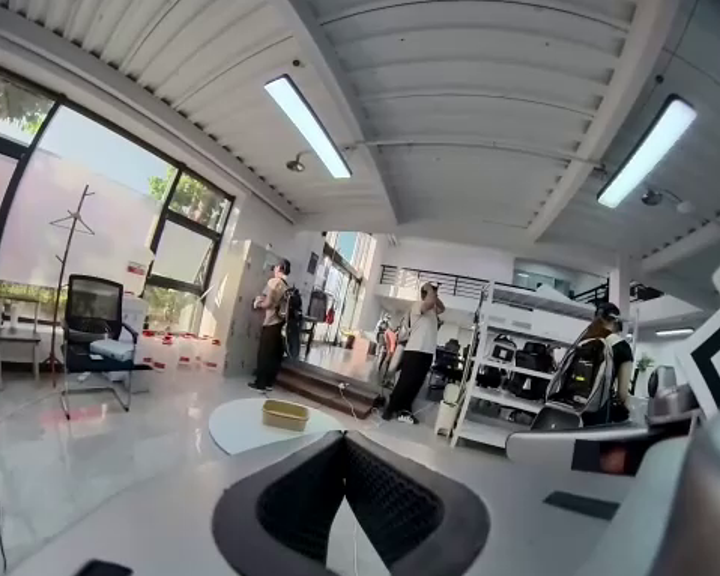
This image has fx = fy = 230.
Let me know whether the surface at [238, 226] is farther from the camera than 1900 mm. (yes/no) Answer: Yes
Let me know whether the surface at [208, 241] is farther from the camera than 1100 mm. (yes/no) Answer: Yes
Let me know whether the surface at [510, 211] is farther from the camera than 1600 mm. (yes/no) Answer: Yes
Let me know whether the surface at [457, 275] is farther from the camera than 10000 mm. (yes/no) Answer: No
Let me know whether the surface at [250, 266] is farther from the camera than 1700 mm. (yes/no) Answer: Yes
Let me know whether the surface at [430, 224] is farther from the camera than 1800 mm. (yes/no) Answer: Yes
